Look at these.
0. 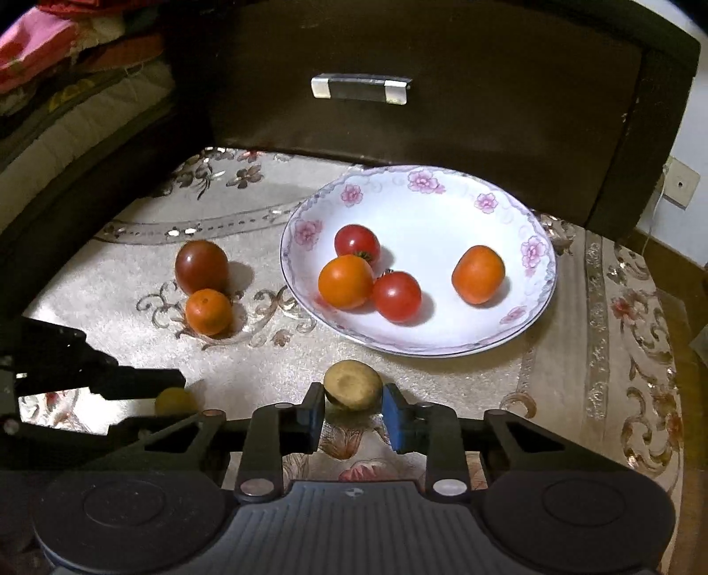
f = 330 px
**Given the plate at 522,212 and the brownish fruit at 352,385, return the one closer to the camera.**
The brownish fruit.

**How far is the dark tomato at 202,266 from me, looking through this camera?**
Roughly 7.7 in.

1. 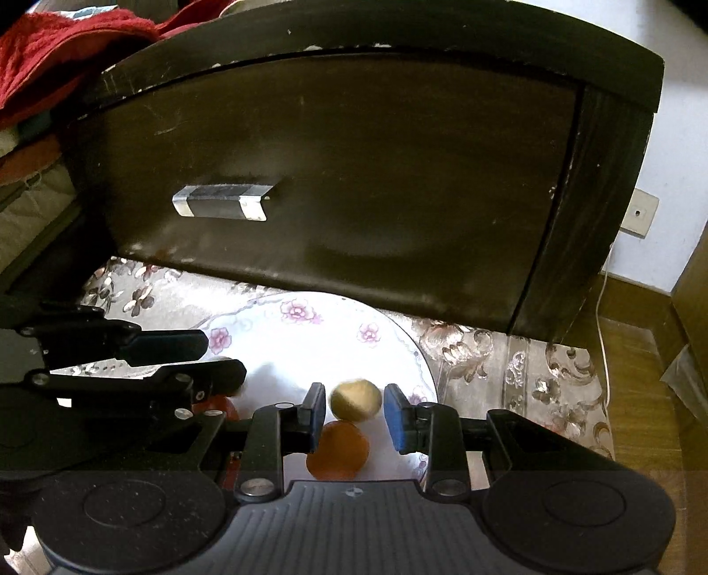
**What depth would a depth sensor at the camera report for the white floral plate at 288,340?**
Roughly 9.0 in.

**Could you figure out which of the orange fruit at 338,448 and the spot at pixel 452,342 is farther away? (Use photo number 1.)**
The spot at pixel 452,342.

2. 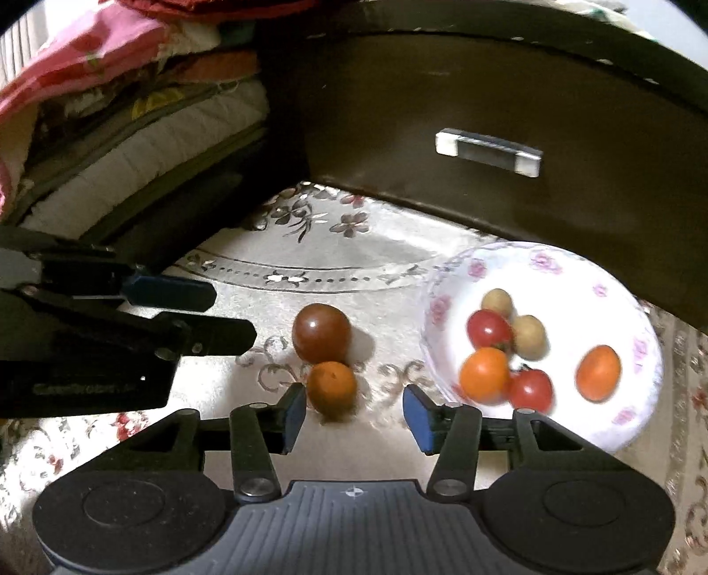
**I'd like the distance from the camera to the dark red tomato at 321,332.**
Roughly 7.8 in.

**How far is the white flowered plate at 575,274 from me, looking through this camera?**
Roughly 8.8 in.

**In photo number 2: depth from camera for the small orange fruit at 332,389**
Roughly 7.3 in.

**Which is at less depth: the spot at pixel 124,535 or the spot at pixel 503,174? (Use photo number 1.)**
The spot at pixel 124,535.

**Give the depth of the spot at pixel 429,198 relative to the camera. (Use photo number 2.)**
Roughly 12.3 in.

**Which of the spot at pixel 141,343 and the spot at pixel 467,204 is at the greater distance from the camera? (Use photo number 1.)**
The spot at pixel 467,204.

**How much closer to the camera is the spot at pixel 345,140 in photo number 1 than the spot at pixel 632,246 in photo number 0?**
2.7 in.

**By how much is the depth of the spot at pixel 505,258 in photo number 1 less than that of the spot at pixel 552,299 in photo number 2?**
1.4 in.

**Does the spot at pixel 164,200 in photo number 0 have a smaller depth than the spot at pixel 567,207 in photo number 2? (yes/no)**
No.

